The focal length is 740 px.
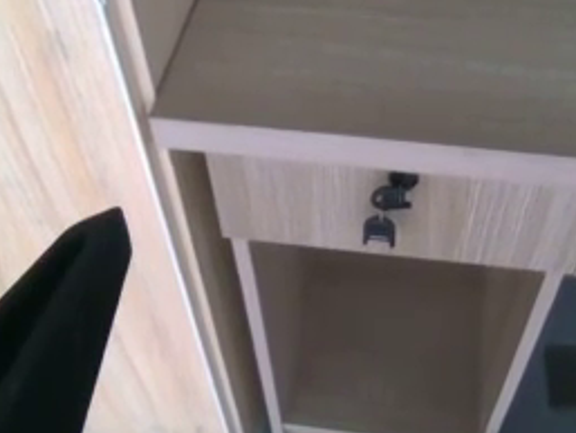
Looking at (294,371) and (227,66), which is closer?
(227,66)

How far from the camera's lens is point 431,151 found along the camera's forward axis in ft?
1.544

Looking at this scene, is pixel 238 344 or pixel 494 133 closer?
pixel 494 133

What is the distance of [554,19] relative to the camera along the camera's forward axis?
0.535 m

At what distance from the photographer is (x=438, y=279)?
3.714 ft

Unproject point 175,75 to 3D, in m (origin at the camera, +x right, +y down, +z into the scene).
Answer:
(-0.077, -0.098, 0.517)

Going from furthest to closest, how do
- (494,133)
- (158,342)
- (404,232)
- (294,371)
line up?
(294,371) > (158,342) > (404,232) > (494,133)

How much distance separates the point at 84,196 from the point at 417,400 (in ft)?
2.019

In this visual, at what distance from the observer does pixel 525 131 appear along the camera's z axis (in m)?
0.472

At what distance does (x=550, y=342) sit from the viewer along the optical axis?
1.170 metres

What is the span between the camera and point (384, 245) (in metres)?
0.581

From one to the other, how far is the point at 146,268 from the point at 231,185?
15.3 cm

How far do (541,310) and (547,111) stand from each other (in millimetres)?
258

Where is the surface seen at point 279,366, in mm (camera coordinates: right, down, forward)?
(-10, 194, 922)

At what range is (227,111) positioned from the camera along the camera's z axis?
496mm

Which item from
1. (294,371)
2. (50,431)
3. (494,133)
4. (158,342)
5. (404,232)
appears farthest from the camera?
(294,371)

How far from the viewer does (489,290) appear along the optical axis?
0.982 metres

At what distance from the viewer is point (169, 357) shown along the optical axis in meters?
0.806

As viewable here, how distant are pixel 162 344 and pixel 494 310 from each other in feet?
1.397

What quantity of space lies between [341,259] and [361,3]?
2.145ft

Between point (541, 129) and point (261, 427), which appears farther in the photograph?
point (261, 427)

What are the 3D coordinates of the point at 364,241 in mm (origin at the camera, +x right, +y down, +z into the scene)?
(62, 21, 582)

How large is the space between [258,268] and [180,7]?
0.278m
